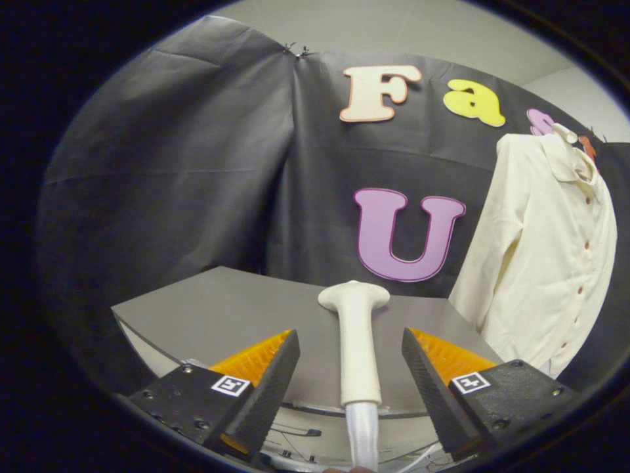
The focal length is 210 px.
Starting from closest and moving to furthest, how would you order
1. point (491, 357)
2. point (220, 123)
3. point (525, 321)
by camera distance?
point (491, 357), point (525, 321), point (220, 123)

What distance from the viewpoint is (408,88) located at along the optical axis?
49.1 cm

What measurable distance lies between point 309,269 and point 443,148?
0.566 metres

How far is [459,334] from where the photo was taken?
0.220m

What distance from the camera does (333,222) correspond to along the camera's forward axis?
1.993ft

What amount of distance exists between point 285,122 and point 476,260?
62.5cm

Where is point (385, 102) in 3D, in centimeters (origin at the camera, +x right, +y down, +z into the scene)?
(19.0, -48.1, 51.8)

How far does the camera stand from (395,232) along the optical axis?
0.551m

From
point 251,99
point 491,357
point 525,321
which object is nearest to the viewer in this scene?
point 491,357

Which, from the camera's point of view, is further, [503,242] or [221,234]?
[221,234]

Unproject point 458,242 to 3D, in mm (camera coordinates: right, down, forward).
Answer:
(393, 17, 500)

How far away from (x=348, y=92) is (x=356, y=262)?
63.2 cm

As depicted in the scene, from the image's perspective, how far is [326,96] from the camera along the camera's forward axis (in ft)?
1.864

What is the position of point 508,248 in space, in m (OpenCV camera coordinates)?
(0.252, 0.016, 0.199)

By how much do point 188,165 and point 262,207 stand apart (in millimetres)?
231

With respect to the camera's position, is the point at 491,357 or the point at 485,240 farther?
the point at 485,240

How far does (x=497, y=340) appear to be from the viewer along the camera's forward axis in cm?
18.7

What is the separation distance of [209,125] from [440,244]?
69.8 cm

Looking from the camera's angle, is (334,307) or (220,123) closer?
(334,307)

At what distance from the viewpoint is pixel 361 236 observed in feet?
1.913

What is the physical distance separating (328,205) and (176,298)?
1.533ft

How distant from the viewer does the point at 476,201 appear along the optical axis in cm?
46.5

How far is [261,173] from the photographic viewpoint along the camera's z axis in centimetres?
51.7
